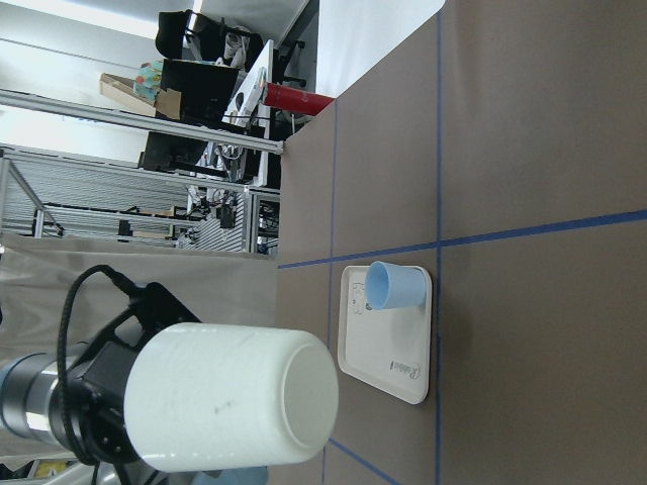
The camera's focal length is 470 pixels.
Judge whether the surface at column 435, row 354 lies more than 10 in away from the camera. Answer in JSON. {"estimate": true}
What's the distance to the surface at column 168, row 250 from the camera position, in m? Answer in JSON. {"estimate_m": 1.89}
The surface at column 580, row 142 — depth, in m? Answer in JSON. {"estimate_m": 0.52}
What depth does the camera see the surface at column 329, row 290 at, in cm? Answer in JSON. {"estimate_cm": 110}
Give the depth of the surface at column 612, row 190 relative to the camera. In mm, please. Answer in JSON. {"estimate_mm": 483}
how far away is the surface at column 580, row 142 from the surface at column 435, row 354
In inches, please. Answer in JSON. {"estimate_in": 14}
